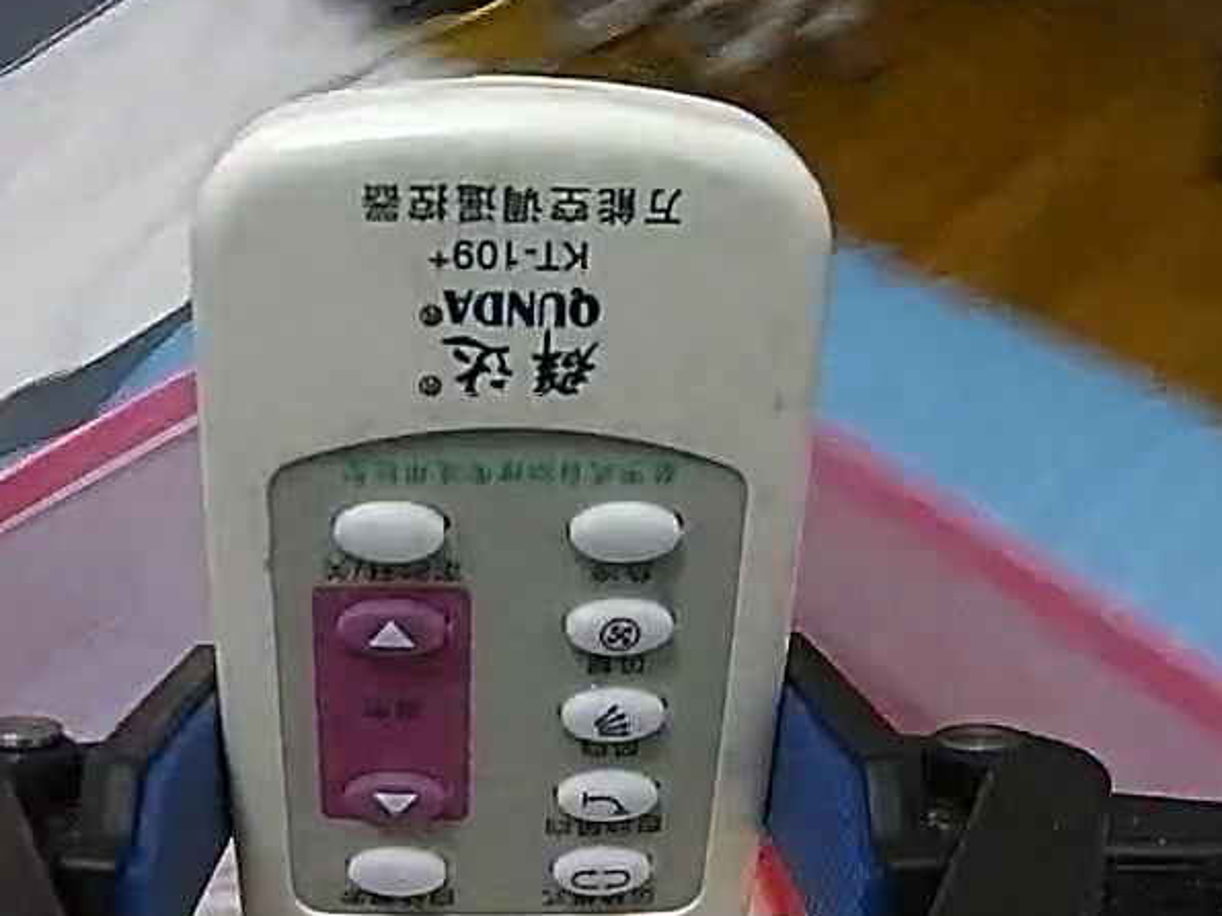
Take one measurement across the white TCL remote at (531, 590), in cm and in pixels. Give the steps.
True size ≈ 4.2 cm
Edges: (212, 586), (789, 594)
Size in the image = √((789 - 212)² + (594 - 586)²) = 577 px
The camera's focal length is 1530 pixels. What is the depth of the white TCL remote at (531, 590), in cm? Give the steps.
Depth = focal length · true size / size in the image = 1530 · 4.2 / 577 = 11.1 cm
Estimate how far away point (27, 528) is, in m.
0.405
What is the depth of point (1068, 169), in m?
1.327
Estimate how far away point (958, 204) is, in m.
1.311
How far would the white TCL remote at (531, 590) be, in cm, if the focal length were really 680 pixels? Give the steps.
Depth = focal length · true size / size in the image = 680 · 4.2 / 577 = 4.9 cm
